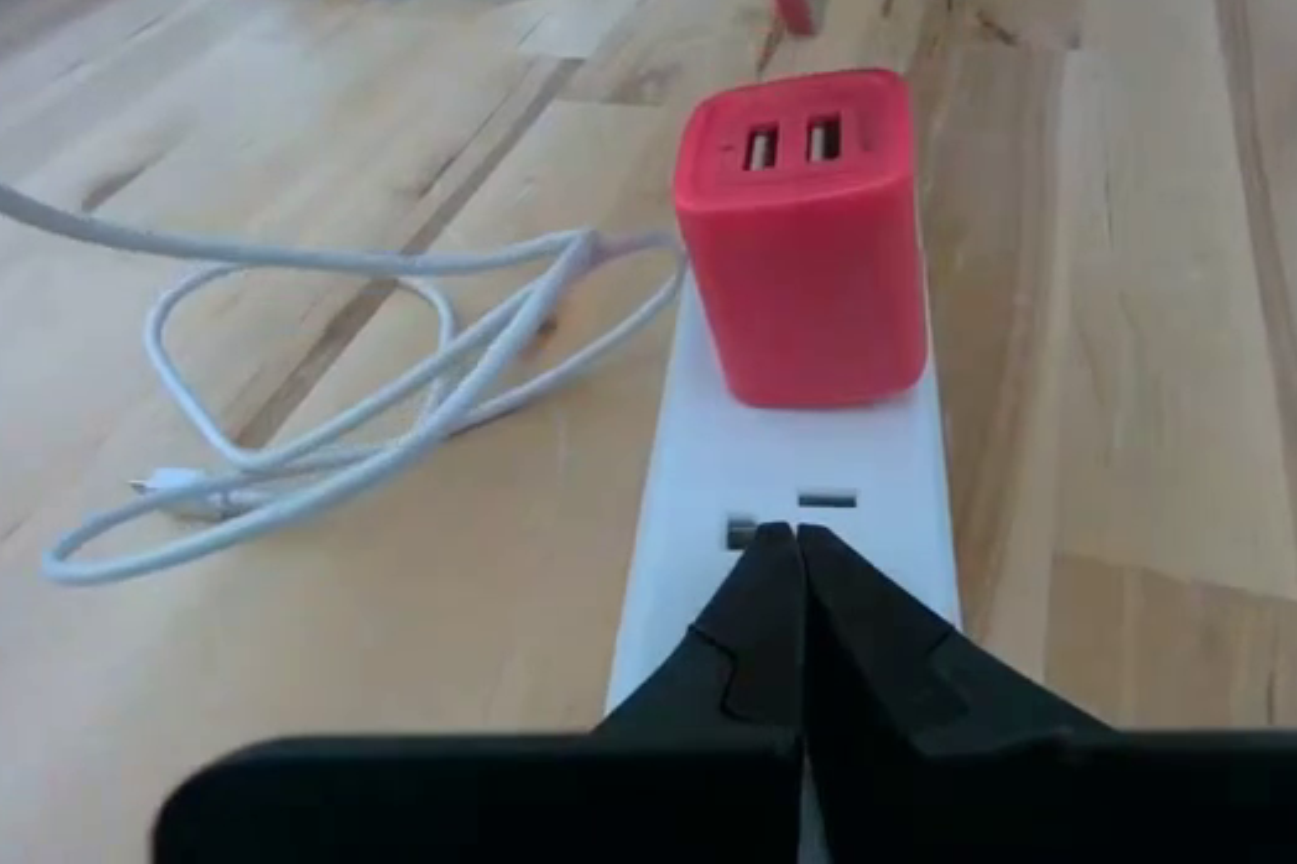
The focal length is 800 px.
Prompt: how long is the red charger at column 795, row 162
Use m. Just the number.
Response: 0.050

Prompt: Quick check: the red charger at column 795, row 162 wider than 0.07 m? (Y/N)
Response: N

Prompt: distance the white power strip at column 840, row 469 and the red charger at column 795, row 162
Use m. Just the number.
Response: 0.045

